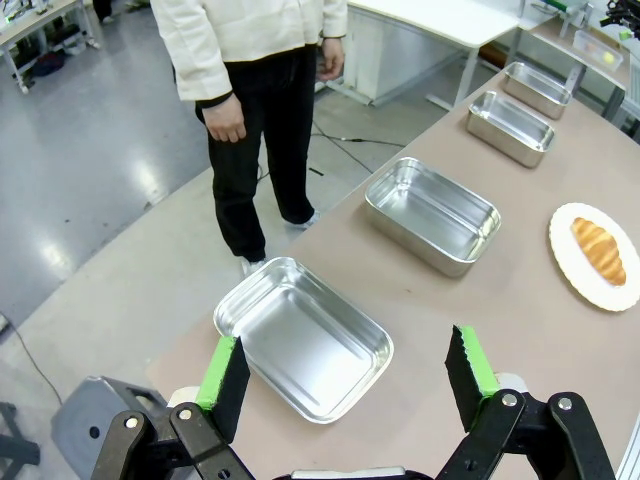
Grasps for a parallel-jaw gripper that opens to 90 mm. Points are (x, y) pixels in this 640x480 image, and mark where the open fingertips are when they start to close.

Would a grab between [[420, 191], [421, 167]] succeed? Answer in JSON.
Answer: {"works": true}

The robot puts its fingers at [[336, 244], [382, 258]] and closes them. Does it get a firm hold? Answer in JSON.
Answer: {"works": false, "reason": "misses"}

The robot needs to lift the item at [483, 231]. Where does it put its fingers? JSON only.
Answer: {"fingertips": [[359, 185], [399, 196]]}

